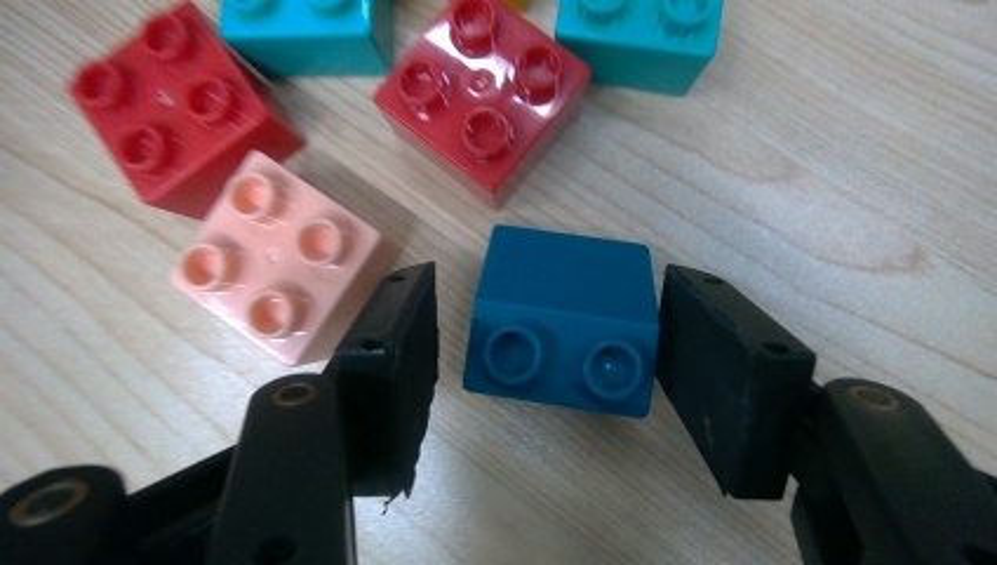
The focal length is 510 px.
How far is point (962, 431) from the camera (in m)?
0.109
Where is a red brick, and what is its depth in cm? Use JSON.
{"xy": [485, 90], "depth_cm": 10.0}
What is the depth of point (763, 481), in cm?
7.0
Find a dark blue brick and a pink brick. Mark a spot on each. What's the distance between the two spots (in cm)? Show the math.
Dark blue brick: pixel (565, 318), depth ≈ 8.6 cm
Pink brick: pixel (280, 253), depth ≈ 9.9 cm
Difference across the image ≈ 5.5 cm
Depth difference = 9.9 - 8.6 = 1.3 cm
Total distance = sqrt(difference across the image^2 + depth difference^2) = sqrt(5.5^2 + 1.3^2) = 5.7 cm
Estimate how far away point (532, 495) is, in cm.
11.3
